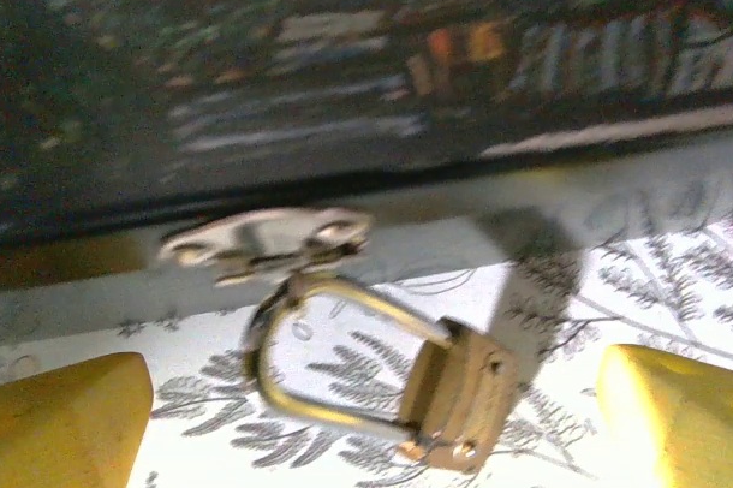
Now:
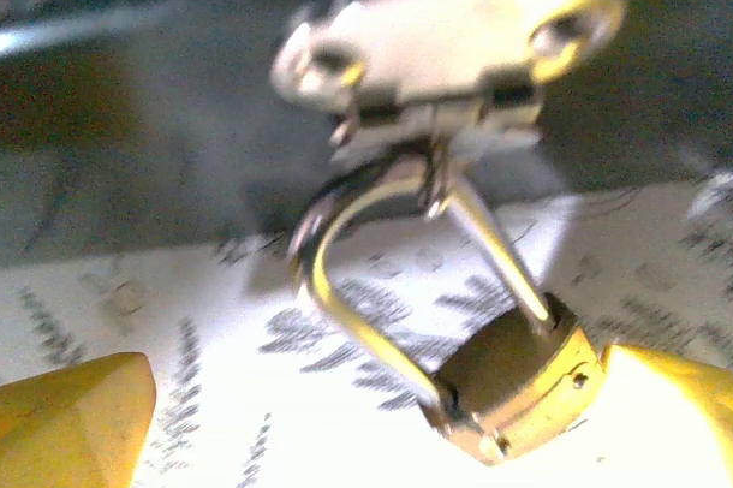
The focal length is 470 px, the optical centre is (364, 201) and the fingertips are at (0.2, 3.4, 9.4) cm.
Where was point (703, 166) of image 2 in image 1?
[514, 256]
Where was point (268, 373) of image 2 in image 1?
[155, 437]
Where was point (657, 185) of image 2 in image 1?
[487, 266]
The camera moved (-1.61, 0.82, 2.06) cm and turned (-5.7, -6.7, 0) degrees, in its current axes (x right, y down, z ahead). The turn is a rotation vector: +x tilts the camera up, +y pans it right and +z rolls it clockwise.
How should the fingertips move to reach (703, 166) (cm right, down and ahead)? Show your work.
In image 1: (514, 256)
Lens distortion: small
Without the rotation = (514, 256) rotated by (5.7, 6.7, 0) degrees = (576, 210)
Shift in x = 576 - 703 = -127 px
Pixels from centre = 576 - 364 = 212 px
Depth = (focal length · move right - pixels from centre · move ahead) / shift = (470 · (-1.61) - 212 · 2.06) / (-127) = (-756.7 - 436.72) / (-127) = -1193.42 / (-127) = 9.4 cm
Right of the camera = (x - centre x) · depth / focal length = (703 - 364) · 9.4 / 470 = 6.8 cm
Down from the camera = (y - centre y) · depth / focal length = (166 - 201) · 9.4 / 470 = -0.7 cm
Offset = (right, down, depth) - fingertips = (6.8, -0.7, 9.4) - (0.2, 3.4, 9.4) = (6.6, -4.1, 0.0) cm
Between the fingers? no
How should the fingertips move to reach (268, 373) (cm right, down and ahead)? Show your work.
In image 1: (155, 437)
Lens distortion: small
Without the rotation = (155, 437) rotated by (5.7, 6.7, 0) degrees = (225, 373)
Shift in x = 225 - 268 = -43 px
Pixels from centre = 225 - 364 = -139 px
Depth = (focal length · move right - pixels from centre · move ahead) / shift = (470 · (-1.61) - (-139) · 2.06) / (-43) = (-756.7 - (-286.34)) / (-43) = -470.36 / (-43) = 10.9 cm
Right of the camera = (x - centre x) · depth / focal length = (268 - 364) · 10.9 / 470 = -2.2 cm
Down from the camera = (y - centre y) · depth / focal length = (373 - 201) · 10.9 / 470 = 4.0 cm
Offset = (right, down, depth) - fingertips = (-2.2, 4.0, 10.9) - (0.2, 3.4, 9.4) = (-2.4, 0.6, 1.5) cm
Between the fingers? maybe
